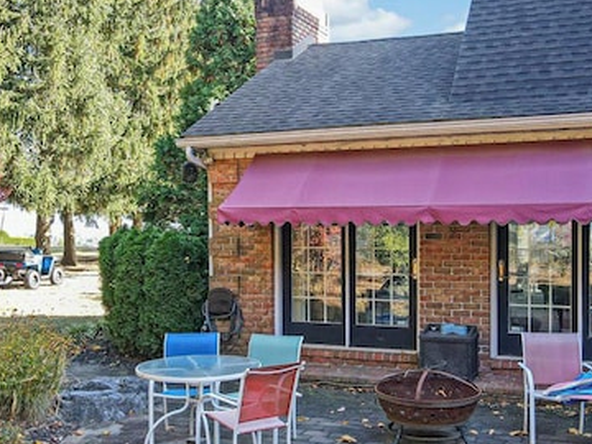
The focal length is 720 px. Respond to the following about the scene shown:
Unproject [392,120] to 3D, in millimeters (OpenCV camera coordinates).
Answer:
(1479, -1562, 11218)

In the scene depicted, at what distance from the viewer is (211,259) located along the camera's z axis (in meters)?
12.7

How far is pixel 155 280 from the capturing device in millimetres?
12880

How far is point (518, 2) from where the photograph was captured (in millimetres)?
12496

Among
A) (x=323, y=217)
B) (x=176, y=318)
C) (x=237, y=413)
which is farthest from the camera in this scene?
(x=176, y=318)

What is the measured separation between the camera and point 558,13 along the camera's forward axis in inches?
472

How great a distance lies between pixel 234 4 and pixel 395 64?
7.49 metres

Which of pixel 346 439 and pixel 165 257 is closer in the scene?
pixel 346 439

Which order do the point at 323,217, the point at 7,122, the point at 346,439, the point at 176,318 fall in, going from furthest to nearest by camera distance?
the point at 7,122 > the point at 176,318 > the point at 323,217 > the point at 346,439

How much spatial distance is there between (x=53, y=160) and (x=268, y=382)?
21.1 meters

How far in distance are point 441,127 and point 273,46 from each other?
244 inches

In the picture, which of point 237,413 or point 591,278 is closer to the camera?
point 237,413

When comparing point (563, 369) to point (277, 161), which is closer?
point (563, 369)

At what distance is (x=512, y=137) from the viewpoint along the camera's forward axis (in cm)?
1078

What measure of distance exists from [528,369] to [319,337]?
4.25 meters

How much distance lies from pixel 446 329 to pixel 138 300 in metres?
5.63

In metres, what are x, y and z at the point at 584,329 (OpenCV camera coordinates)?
(4.19, 1.56, 10.72)

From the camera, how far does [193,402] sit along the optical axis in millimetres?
8754

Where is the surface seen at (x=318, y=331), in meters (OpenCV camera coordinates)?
(0.37, 1.83, 12.22)

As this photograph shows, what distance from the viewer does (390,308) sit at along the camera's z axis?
39.0 ft

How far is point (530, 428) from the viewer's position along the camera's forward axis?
27.5ft

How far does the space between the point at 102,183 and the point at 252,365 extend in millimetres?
21540

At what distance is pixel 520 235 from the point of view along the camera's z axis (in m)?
11.1
